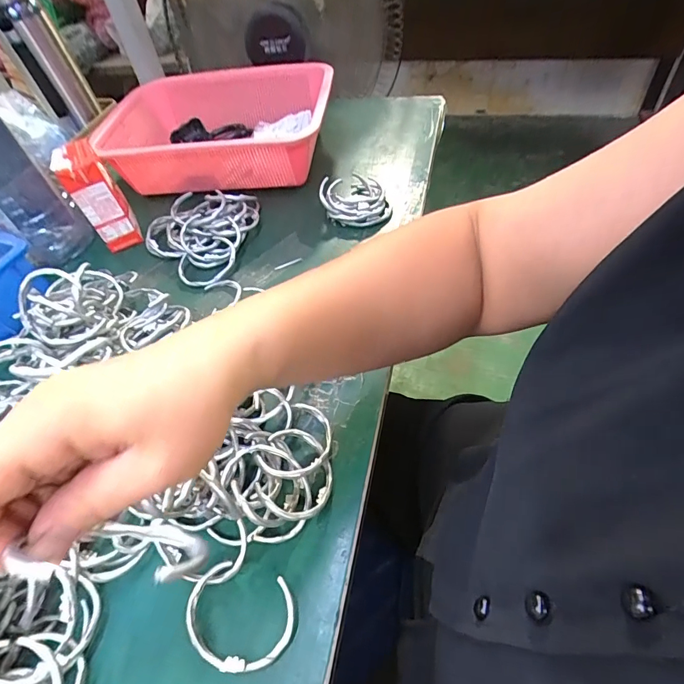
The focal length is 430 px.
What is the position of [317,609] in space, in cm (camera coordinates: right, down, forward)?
(-1.5, 16.6, 26.7)

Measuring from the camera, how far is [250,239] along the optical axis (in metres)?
0.496

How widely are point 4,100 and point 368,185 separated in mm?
539

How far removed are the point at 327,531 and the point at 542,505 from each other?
0.153 metres

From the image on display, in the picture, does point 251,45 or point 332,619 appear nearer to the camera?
point 332,619

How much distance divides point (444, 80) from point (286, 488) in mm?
1909

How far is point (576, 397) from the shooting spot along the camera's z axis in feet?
0.656

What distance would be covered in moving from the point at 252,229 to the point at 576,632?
18.02 inches

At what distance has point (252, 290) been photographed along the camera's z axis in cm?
44.0

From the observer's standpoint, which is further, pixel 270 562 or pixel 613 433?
pixel 270 562

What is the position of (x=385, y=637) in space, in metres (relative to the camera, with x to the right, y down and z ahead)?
(0.053, 0.363, 0.527)

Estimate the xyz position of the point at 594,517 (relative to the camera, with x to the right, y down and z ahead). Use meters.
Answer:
(0.101, 0.070, 0.171)

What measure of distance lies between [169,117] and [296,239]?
0.332 meters

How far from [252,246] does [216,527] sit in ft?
1.005

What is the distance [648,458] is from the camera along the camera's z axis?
16.2 cm

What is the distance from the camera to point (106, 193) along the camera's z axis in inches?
18.52

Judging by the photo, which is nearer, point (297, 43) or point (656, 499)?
point (656, 499)

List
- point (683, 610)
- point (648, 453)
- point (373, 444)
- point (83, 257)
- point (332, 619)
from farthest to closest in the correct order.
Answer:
point (83, 257) → point (373, 444) → point (332, 619) → point (648, 453) → point (683, 610)

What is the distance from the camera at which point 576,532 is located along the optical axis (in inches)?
6.91

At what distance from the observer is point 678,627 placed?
0.447 feet

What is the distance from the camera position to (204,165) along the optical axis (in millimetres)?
525

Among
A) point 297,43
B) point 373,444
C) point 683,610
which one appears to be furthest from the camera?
point 297,43

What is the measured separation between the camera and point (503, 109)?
68.28 inches
